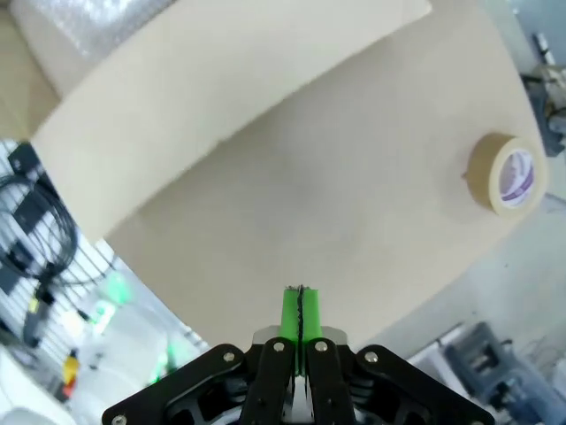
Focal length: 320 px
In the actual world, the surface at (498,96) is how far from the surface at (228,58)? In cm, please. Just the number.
37.8
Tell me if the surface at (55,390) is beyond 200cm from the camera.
No
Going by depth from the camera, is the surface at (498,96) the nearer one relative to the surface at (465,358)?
Yes
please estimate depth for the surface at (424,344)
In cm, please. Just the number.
170.9
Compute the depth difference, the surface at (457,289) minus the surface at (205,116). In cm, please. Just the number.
138.0
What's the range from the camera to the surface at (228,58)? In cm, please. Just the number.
19.9
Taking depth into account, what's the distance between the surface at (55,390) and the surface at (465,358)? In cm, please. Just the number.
209.8
